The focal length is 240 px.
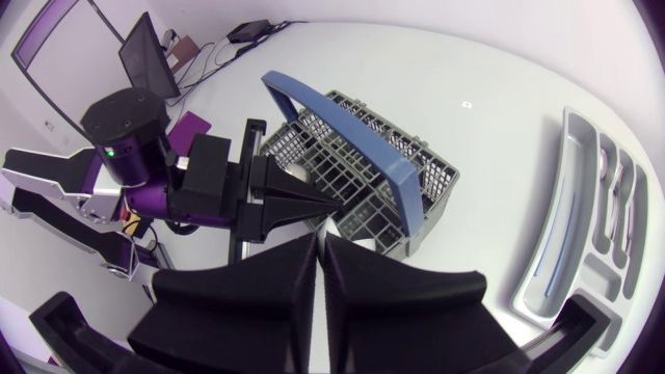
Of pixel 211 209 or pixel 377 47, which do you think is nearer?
pixel 211 209

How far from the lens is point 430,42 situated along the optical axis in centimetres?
50.6

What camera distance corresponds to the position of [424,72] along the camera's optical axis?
0.456m

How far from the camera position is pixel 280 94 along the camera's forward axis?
27.5cm

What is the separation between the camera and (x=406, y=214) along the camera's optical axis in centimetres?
15.9

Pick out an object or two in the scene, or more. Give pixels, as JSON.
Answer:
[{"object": "basket", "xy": [358, 156]}, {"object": "organizer", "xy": [540, 281]}]

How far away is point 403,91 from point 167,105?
1029mm

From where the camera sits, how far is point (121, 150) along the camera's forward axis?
137 millimetres

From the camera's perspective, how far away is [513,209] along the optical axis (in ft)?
0.863

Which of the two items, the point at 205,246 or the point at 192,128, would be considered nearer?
the point at 205,246

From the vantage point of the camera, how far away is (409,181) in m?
0.135

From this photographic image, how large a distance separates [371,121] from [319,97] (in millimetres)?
127

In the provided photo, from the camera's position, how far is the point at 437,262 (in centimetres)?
27.5

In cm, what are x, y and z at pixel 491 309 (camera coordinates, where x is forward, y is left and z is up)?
(21.2, -22.1, -17.6)

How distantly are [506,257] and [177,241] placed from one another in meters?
0.630

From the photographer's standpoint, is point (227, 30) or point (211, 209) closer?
point (211, 209)

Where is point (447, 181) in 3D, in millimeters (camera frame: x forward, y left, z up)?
(213, -124, -6)

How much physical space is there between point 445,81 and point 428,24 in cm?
26.2
